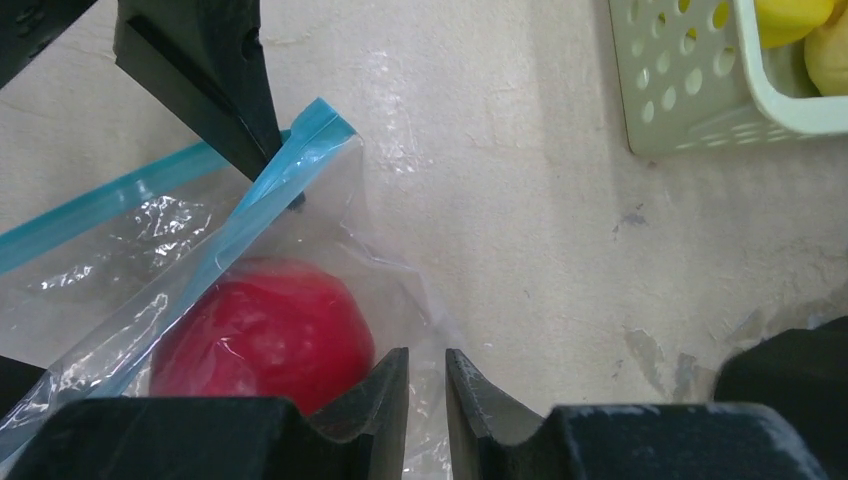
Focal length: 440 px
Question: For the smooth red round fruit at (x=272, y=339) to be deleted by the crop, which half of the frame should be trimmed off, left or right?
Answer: left

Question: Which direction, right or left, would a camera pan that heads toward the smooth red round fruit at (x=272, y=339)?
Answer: left

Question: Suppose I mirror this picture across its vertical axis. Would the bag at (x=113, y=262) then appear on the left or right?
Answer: right

